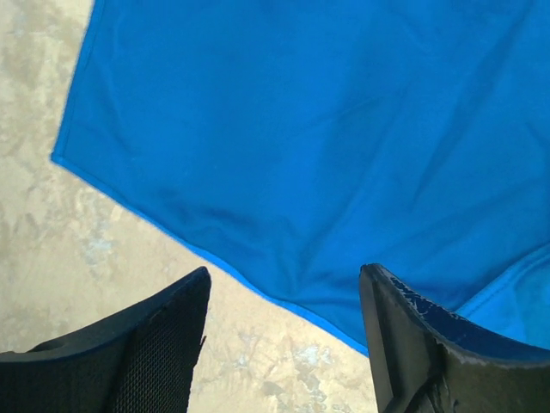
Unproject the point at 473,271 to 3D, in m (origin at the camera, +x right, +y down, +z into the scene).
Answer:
(0.129, 0.042, 0.227)

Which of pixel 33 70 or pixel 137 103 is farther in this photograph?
pixel 33 70

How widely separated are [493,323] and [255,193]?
182mm

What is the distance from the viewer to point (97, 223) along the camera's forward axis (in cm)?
33.2

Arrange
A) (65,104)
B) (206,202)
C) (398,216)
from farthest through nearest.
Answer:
(65,104)
(206,202)
(398,216)

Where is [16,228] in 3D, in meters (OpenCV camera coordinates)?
(-0.242, 0.021, 0.369)

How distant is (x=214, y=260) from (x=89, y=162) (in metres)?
0.134

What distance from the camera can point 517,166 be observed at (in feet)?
0.678

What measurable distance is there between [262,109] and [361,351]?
0.618 feet

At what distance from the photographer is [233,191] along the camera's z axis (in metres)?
0.278

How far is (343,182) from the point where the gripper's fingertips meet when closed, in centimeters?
11.5

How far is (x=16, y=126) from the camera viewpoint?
340 mm

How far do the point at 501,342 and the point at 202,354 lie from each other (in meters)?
0.289

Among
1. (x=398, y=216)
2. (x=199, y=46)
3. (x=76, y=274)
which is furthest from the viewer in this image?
(x=76, y=274)

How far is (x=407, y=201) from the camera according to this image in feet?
0.768

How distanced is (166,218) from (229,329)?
10.4 cm

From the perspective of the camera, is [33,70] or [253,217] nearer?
[253,217]

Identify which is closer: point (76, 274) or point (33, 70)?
point (33, 70)

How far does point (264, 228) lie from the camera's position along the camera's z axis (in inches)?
10.83

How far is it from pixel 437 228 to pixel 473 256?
2.9 cm

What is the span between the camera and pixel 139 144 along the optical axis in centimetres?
29.8

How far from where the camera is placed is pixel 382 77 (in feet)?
0.735

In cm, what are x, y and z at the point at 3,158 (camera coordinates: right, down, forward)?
(-24.3, -4.3, 35.5)

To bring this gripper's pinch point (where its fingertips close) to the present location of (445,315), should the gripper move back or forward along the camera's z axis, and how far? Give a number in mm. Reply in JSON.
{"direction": "back", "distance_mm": 56}

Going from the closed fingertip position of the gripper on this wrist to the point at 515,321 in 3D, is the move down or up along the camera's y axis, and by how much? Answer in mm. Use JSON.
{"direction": "down", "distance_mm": 46}

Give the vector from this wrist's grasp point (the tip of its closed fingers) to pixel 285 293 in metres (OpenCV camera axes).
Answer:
(0.002, 0.040, 0.132)

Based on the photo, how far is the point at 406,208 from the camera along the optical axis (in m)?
0.235
